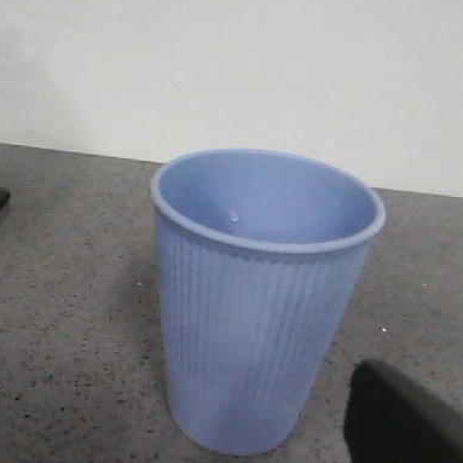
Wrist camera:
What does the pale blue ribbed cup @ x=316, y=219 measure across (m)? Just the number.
0.068
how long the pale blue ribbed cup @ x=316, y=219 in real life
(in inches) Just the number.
4.7
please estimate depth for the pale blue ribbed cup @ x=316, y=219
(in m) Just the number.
0.237
